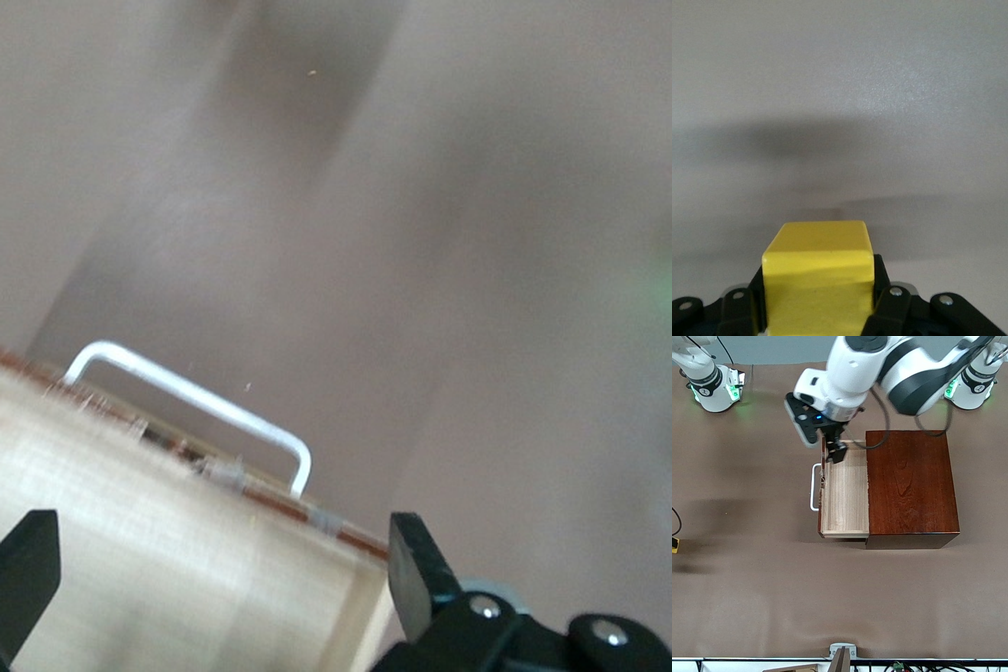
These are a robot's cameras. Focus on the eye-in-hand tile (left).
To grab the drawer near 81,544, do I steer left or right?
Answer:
left
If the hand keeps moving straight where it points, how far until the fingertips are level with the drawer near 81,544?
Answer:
approx. 187 mm
